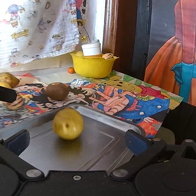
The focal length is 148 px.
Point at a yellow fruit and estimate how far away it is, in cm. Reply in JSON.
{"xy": [68, 124], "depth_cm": 24.3}
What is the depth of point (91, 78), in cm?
64.6
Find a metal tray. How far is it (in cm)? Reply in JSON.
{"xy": [105, 117], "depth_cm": 32.3}
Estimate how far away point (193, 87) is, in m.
0.633
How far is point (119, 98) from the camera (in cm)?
41.6
